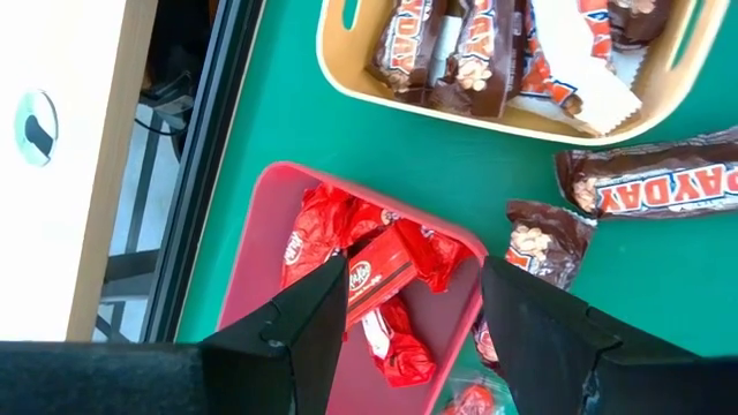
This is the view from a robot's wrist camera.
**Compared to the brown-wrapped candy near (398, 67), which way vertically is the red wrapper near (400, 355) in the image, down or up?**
Down.

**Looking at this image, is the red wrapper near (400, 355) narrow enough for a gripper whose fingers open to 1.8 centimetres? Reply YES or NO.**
NO.

